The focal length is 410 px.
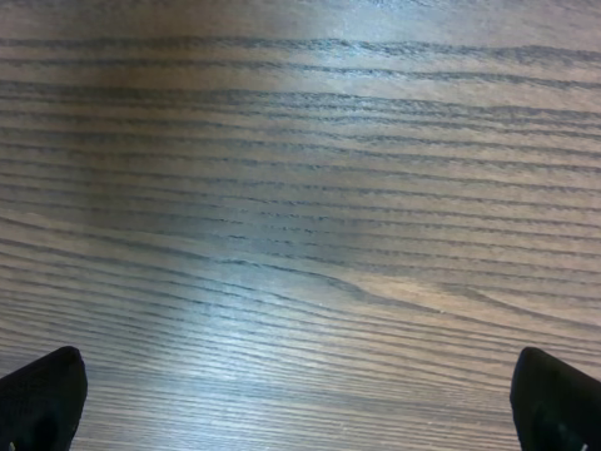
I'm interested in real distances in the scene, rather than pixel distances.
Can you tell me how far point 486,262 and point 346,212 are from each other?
0.229 feet

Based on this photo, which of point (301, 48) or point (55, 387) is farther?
point (301, 48)

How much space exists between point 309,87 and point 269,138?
0.023m

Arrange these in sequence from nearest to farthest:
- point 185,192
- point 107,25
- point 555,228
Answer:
point 107,25
point 185,192
point 555,228

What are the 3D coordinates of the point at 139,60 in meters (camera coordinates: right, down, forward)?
(-0.054, -0.055, 0.135)

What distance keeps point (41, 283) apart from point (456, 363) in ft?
0.644

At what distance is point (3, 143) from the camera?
0.463 ft

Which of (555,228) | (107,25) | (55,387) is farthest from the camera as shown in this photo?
(555,228)

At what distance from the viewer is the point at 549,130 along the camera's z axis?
159mm

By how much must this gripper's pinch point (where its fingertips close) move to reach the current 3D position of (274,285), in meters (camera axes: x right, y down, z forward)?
(-0.008, -0.008, 0.082)

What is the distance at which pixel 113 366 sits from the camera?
18.7 cm

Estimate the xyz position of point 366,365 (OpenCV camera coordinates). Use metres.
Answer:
(0.032, 0.069, 0.201)

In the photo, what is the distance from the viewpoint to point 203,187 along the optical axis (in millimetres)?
155

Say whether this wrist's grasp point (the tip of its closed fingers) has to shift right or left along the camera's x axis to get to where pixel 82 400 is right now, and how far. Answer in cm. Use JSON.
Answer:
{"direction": "left", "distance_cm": 4.5}

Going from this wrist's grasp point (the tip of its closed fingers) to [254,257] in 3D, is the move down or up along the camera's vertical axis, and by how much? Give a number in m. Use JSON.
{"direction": "up", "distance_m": 0.021}

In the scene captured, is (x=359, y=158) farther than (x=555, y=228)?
No

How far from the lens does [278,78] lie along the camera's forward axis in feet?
0.464

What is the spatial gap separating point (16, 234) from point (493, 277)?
202 mm

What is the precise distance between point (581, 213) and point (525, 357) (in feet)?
0.390

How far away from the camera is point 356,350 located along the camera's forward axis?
0.645ft

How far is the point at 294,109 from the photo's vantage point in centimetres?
14.7

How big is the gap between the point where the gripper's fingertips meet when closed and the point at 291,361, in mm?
105

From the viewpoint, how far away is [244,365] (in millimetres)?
194

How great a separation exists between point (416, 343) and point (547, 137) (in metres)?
0.107

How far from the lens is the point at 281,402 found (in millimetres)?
207

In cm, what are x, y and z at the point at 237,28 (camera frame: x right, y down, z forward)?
(-2.1, -6.5, 13.4)
